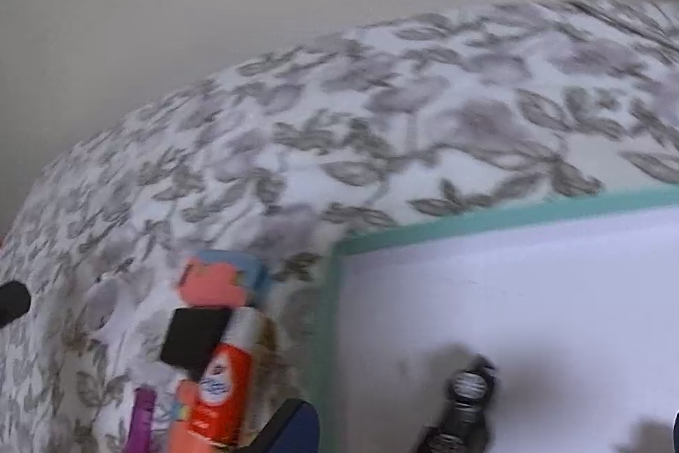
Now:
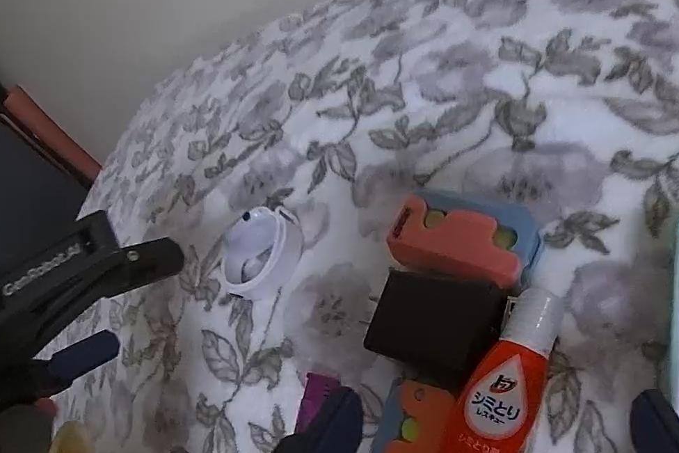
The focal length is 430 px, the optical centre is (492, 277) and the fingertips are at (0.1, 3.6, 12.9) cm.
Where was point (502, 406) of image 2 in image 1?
[217, 383]
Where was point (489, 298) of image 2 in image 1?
[219, 317]
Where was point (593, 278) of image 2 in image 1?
[300, 300]
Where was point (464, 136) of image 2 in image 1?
[236, 208]
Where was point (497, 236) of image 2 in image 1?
[236, 278]
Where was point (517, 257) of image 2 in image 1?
[245, 289]
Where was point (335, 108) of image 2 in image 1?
[163, 192]
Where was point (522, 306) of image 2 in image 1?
[233, 320]
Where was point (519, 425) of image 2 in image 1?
[229, 396]
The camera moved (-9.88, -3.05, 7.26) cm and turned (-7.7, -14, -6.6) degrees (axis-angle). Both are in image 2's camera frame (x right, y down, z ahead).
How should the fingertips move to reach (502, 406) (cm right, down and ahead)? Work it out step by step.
Match in image 1: (217, 383)
Lens distortion: too large to triangulate
Depth by eye ≈ 14.2 cm
Right of the camera = (x − centre x) × depth ÷ focal length = (502 − 492) × 14.2 ÷ 430 = 0.3 cm
Down from the camera = (y − centre y) × depth ÷ focal length = (406 − 277) × 14.2 ÷ 430 = 4.3 cm
Offset = (right, down, depth) − fingertips = (0.3, 4.3, 14.2) − (0.1, 3.6, 12.9) = (0.2, 0.7, 1.3) cm
Between the fingers? maybe
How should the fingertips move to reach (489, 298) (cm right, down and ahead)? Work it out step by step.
Match in image 1: (219, 317)
Lens distortion: too large to triangulate
Depth by eye ≈ 16.9 cm
Right of the camera = (x − centre x) × depth ÷ focal length = (489 − 492) × 16.9 ÷ 430 = -0.1 cm
Down from the camera = (y − centre y) × depth ÷ focal length = (298 − 277) × 16.9 ÷ 430 = 0.8 cm
Offset = (right, down, depth) − fingertips = (-0.1, 0.8, 16.9) − (0.1, 3.6, 12.9) = (-0.2, -2.8, 4.0) cm
Between the fingers? no
